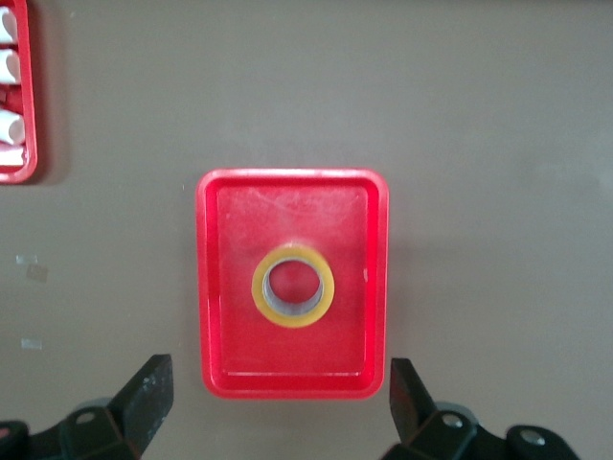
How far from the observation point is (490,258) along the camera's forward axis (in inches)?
21.46

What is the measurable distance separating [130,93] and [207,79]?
0.11 m

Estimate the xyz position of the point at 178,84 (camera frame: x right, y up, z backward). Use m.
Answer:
(-0.184, 0.207, -0.521)

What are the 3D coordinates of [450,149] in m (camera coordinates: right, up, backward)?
(0.203, 0.117, -0.528)

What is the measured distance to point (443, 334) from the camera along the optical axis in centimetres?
55.9

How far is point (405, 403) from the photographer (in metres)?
0.12

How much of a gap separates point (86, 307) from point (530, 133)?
70.1 centimetres

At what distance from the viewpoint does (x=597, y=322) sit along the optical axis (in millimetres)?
555

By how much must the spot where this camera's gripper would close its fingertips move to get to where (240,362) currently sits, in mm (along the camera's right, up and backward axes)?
(-93, -141, -401)

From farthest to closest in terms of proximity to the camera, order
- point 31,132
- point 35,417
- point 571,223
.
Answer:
point 35,417 → point 571,223 → point 31,132

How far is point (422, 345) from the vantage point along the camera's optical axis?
0.56 m

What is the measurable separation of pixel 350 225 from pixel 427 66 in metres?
0.25

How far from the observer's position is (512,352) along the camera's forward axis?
561 millimetres

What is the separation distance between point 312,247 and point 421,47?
1.052 feet

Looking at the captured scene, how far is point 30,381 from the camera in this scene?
0.57 meters

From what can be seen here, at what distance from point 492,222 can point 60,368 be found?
0.69 meters

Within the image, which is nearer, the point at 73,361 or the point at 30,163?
the point at 30,163

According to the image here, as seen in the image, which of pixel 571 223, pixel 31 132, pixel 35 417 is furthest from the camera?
pixel 35 417

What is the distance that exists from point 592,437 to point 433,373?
0.27 meters

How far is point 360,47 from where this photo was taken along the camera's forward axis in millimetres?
514

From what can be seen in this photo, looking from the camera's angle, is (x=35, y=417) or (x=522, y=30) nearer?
(x=522, y=30)

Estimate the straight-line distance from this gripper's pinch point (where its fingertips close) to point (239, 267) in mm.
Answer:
397

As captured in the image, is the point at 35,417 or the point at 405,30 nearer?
the point at 405,30

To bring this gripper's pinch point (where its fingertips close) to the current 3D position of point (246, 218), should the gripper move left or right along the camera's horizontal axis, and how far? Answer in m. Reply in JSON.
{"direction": "left", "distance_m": 0.080}

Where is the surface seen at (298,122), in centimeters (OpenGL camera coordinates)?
(-1.5, 15.5, -52.6)

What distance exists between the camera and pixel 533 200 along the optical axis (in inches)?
21.07

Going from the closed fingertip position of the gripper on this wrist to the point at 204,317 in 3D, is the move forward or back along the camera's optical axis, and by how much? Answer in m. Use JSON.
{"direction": "forward", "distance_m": 0.367}
